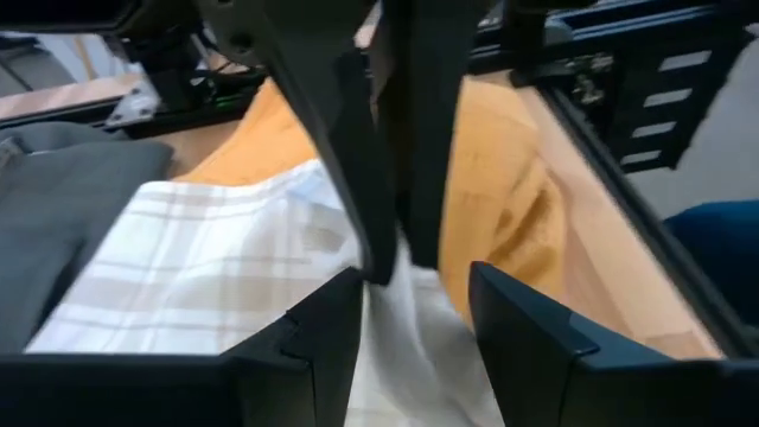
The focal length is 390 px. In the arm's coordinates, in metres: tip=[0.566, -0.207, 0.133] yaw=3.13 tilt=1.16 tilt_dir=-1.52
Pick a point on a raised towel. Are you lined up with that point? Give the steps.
Raised towel: at (403, 320)
Going straight down, the gripper lands at: (418, 284)
Offset right in the image ≈ -0.004 m
Offset up in the image ≈ -0.011 m
Image right, in the arm's axes = (cos(yaw), sin(yaw)) = (cos(3.13), sin(3.13)) = (-1.000, 0.012)
Image up, in the arm's axes = (-sin(yaw), cos(yaw)) = (-0.012, -1.000)
Move = offset right × image right + offset up × image up = -0.004 × (-1.000, 0.012) + (-0.011) × (-0.012, -1.000) = (0.004, 0.011) m
Goal = tip + move = (0.566, -0.207) + (0.004, 0.011) = (0.570, -0.196) m
Length of the move = √(0.004² + 0.011²) = 0.012 m
Lined up (within 0.02 m)? 0.012 < 0.02, so yes
